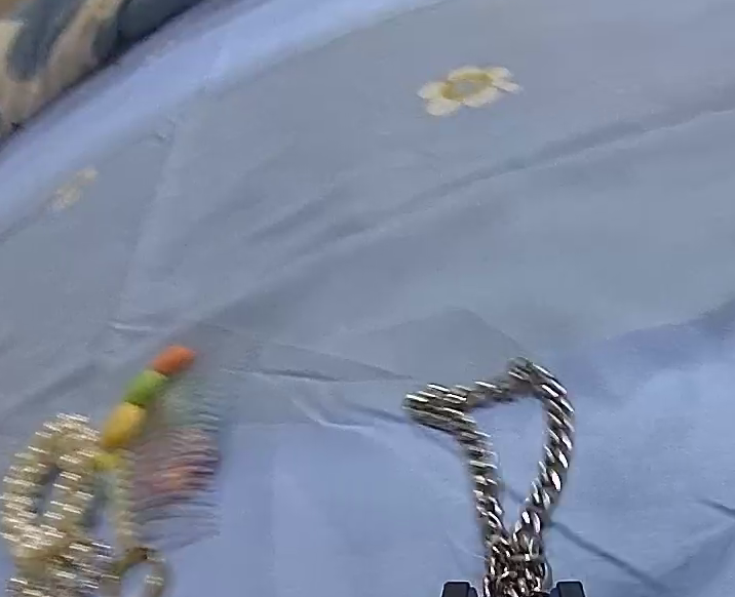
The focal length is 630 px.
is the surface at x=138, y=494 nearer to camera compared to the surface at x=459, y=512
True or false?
False
